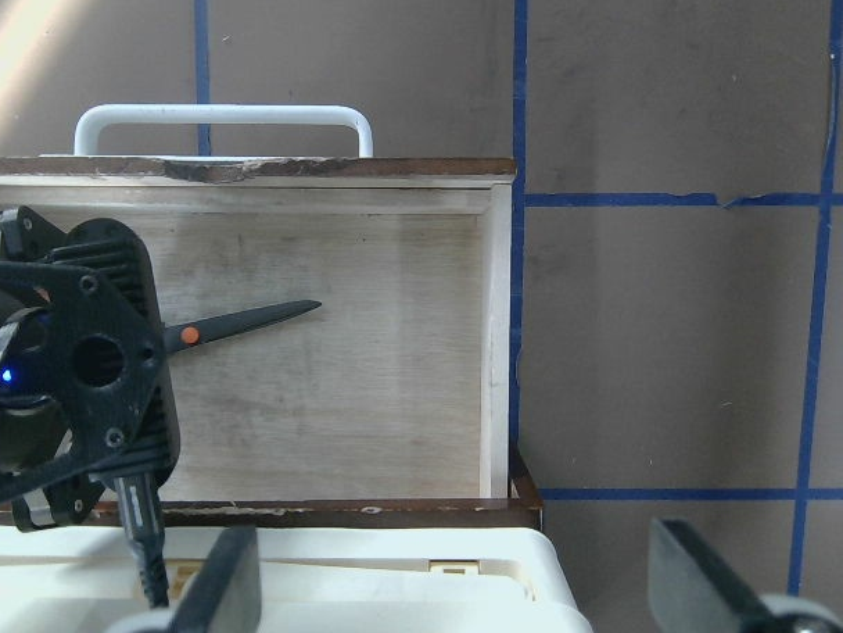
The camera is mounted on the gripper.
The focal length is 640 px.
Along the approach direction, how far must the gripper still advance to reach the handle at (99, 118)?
Approximately 202 mm.
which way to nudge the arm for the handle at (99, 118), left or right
Left.
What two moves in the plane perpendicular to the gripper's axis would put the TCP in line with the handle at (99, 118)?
178 mm to the left; 137 mm up.
